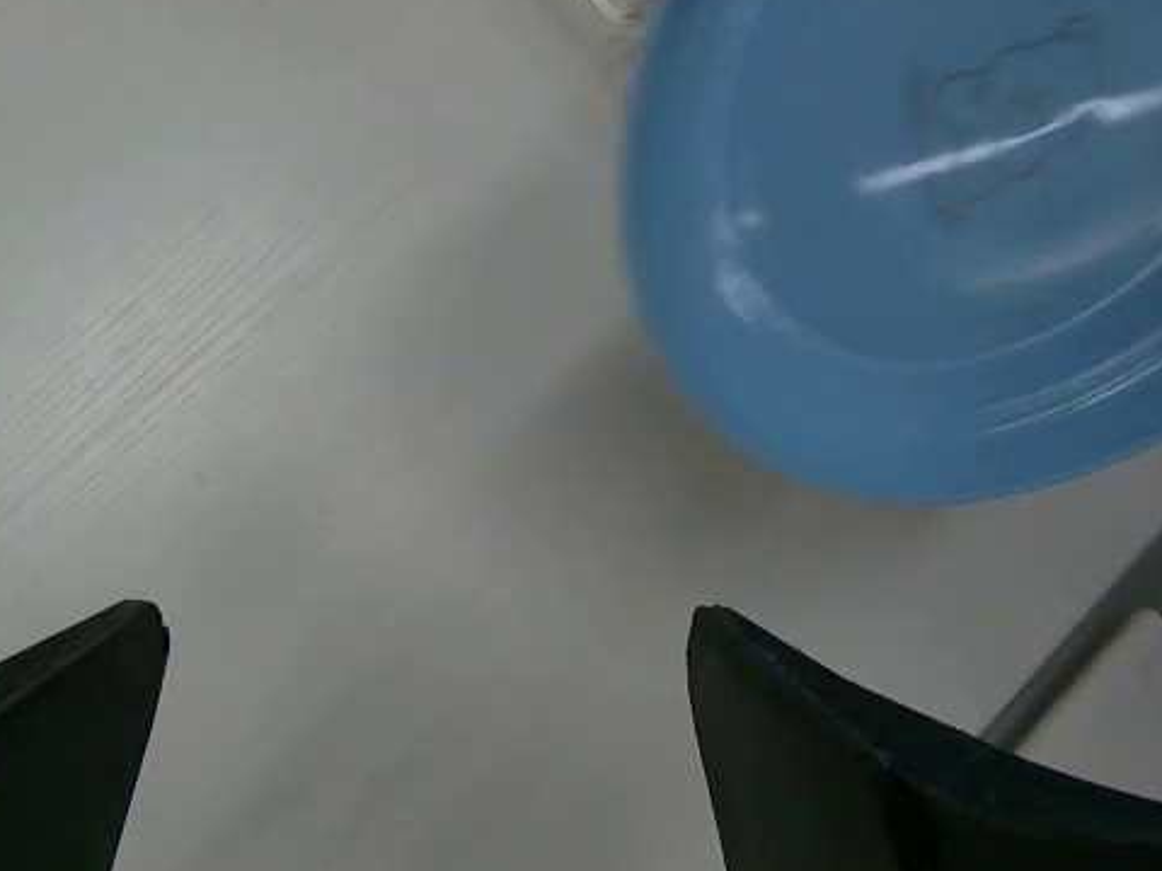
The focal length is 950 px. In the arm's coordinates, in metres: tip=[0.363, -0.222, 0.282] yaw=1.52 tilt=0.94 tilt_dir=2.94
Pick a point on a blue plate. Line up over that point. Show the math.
Blue plate: at (938, 165)
Going straight down, the gripper lands at: (328, 584)
Error right in the picture ≈ 0.129 m
Error up in the picture ≈ 0.102 m
Picture right, in the arm's axes = (cos(yaw), sin(yaw)) = (cos(1.52), sin(1.52)) = (0.051, 0.999)
Picture up, in the arm's axes = (-sin(yaw), cos(yaw)) = (-0.999, 0.051)
Move = error right × picture right + error up × picture up = 0.129 × (0.051, 0.999) + 0.102 × (-0.999, 0.051) = (-0.095, 0.134) m
Target = tip + move = (0.363, -0.222) + (-0.095, 0.134) = (0.268, -0.088) m
Length of the move = √((-0.095)² + 0.134²) = 0.164 m
Lined up to begin with (within 0.02 m)? 0.164 ≥ 0.02, so no
